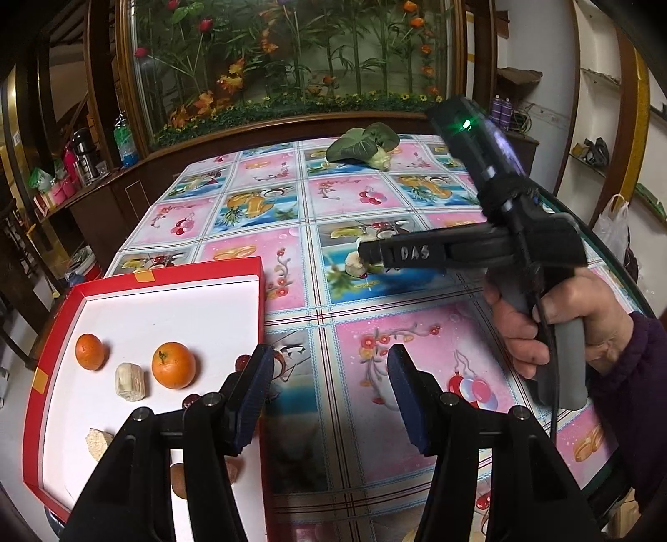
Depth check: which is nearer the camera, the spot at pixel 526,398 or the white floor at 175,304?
It's the spot at pixel 526,398.
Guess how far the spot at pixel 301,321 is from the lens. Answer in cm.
That's 20.6 cm.
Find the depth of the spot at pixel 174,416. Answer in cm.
About 6.8 cm from the camera.
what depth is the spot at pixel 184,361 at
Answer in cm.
Roughly 14.8 cm.
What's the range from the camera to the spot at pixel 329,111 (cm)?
Around 107.0 cm.
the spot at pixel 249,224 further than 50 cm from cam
no
